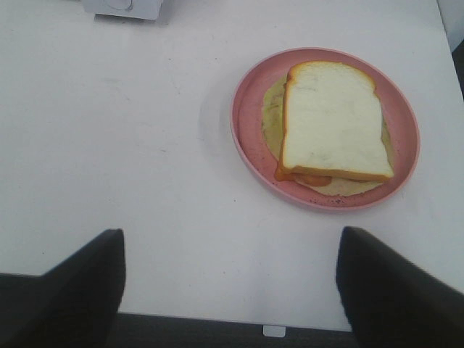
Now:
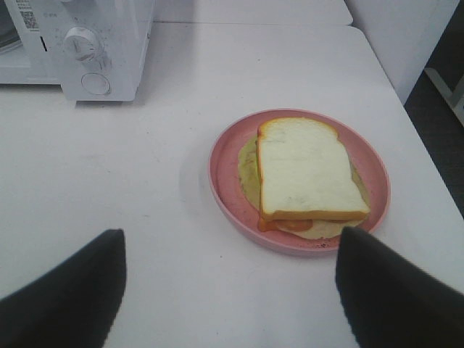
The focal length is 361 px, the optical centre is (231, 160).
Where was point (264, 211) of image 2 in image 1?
[284, 164]
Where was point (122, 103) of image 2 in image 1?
[144, 21]
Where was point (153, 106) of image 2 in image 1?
[177, 28]
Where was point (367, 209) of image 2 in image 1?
[390, 174]
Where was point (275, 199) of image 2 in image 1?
[296, 153]
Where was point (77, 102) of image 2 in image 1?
[96, 15]
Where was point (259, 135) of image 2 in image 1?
[289, 79]
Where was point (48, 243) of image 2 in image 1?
[66, 168]
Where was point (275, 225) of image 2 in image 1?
[293, 178]
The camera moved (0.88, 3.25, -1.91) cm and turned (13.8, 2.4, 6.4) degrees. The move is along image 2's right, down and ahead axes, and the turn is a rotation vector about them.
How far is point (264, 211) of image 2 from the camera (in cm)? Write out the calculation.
Same point in image 1: (284, 164)
Lens distortion: small
Corrected for the turn = (284, 164) rotated by (-13.8, -2.4, -6.4) degrees = (275, 247)
Parallax in y = 247 - 211 = 36 px
Pixels from centre = 247 - 160 = 87 px
Depth = (focal length · move down - pixels from centre · move ahead) / parallax = (361 · 3.25 - 87 · (-1.91)) / 36 = (1173.25 - (-166.17)) / 36 = 1339.42 / 36 = 37.2 cm
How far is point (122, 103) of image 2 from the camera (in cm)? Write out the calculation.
Same point in image 1: (144, 21)
Lens distortion: small
Corrected for the turn = (144, 21) rotated by (-13.8, -2.4, -6.4) degrees = (124, 124)
Parallax in y = 124 - 103 = 21 px
Pixels from centre = 124 - 160 = -36 px
Depth = (focal length · move down - pixels from centre · move ahead) / parallax = (361 · 3.25 - (-36) · (-1.91)) / 21 = (1173.25 - 68.76) / 21 = 1104.49 / 21 = 52.6 cm
